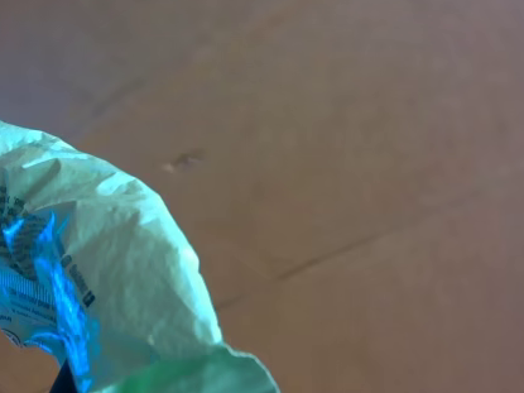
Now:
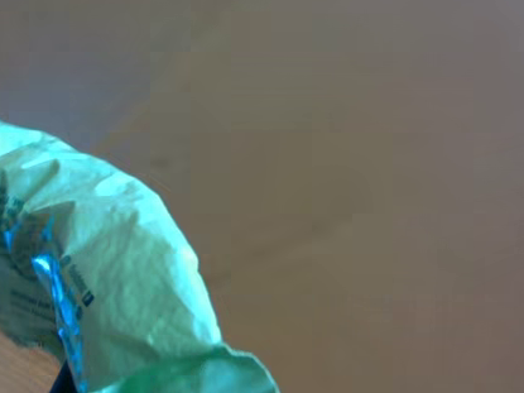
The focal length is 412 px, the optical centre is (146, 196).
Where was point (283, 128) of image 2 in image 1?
[335, 118]
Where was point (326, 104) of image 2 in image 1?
[390, 91]
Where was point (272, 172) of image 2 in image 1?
[312, 172]
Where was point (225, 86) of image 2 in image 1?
[275, 62]
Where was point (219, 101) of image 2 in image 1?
[264, 81]
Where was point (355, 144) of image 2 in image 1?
[412, 141]
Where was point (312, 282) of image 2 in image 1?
[334, 300]
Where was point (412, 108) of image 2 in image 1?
[482, 99]
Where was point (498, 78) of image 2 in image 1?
out of view
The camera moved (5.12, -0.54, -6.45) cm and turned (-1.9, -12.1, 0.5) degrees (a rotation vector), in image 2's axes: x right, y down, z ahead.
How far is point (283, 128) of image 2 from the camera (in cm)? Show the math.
Same point in image 1: (335, 118)
Lens distortion: small
Without the rotation = (335, 118) rotated by (1.9, 12.1, -0.5) degrees = (455, 90)
Disparity in x = 455 − 283 = 172 px
Pixels from centre = 455 − 146 = 309 px
Depth = (focal length × move right − pixels from centre × move ahead) ÷ disparity = (412 × 5.12 − 309 × (-6.45)) ÷ 172 = (2109.44 − (-1993.05)) ÷ 172 = 4102.49 ÷ 172 = 23.9 cm
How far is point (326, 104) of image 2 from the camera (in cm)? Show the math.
Same point in image 1: (390, 91)
Lens distortion: small
Without the rotation = (390, 91) rotated by (1.9, 12.1, -0.5) degrees = (529, 54)
Disparity in x = 529 − 326 = 203 px
Pixels from centre = 529 − 146 = 383 px
Depth = (focal length × move right − pixels from centre × move ahead) ÷ disparity = (412 × 5.12 − 383 × (-6.45)) ÷ 203 = (2109.44 − (-2470.35)) ÷ 203 = 4579.79 ÷ 203 = 22.6 cm
